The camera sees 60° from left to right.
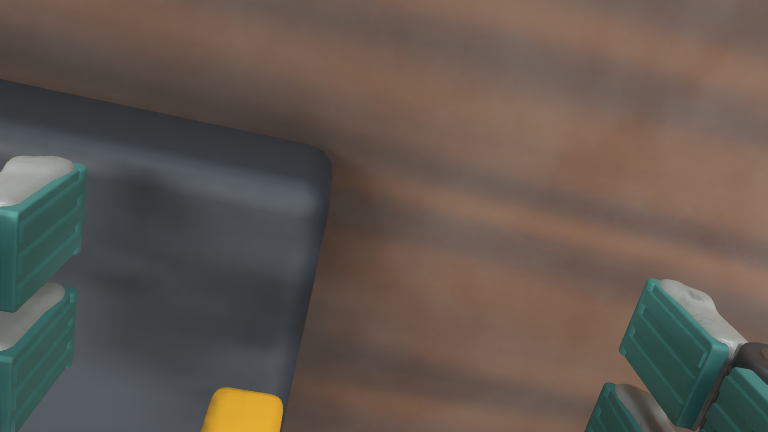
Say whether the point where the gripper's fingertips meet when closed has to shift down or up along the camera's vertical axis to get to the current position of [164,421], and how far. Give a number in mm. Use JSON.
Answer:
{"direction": "down", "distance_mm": 32}

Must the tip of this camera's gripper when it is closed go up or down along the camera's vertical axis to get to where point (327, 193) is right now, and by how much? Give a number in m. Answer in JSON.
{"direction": "up", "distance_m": 0.029}

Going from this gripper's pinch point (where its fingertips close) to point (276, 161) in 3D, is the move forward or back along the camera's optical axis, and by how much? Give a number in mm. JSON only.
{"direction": "forward", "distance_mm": 19}

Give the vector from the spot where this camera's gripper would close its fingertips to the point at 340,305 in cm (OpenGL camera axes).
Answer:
(-0.8, -0.6, -6.9)

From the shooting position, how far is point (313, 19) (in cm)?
18.4

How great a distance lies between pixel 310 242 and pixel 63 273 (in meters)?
0.060

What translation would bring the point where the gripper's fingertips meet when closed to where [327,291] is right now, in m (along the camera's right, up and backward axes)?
(-0.013, -0.001, -0.067)

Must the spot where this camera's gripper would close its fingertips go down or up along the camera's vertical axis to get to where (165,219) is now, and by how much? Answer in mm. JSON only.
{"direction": "up", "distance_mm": 22}

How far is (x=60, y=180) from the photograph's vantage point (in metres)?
0.122

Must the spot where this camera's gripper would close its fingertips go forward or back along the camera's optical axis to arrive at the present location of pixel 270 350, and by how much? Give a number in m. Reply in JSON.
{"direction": "forward", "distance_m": 0.022}

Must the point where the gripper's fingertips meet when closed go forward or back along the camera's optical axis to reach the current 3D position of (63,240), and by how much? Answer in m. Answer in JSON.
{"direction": "back", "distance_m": 0.020}

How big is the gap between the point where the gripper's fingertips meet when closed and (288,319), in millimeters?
27

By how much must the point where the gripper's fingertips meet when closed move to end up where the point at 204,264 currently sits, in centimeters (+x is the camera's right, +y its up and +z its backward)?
(-3.8, 1.1, -1.2)

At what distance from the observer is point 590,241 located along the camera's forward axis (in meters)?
0.212

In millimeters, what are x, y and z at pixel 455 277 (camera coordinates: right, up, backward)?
(23, -20, -215)

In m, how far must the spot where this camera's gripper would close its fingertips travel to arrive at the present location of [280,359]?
0.035

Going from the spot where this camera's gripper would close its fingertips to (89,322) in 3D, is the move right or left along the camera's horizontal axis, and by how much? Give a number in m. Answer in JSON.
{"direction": "left", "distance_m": 0.067}

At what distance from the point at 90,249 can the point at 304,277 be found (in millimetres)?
51

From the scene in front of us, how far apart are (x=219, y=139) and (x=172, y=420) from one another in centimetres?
7.5

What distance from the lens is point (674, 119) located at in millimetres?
199
